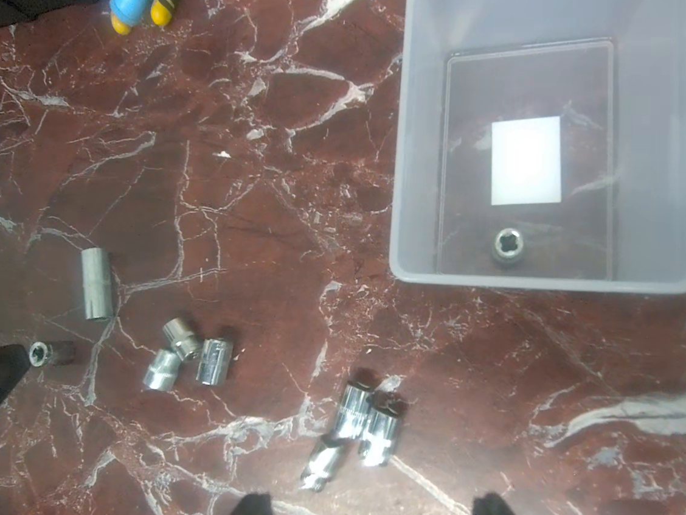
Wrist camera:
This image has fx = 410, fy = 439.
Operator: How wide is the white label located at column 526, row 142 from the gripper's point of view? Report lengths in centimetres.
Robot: 3.6 cm
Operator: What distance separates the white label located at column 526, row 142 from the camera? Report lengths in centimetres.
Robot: 22.9 cm
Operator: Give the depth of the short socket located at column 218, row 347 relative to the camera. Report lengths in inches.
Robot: 10.0 in
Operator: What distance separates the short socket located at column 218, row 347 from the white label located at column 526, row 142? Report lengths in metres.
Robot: 0.213 m
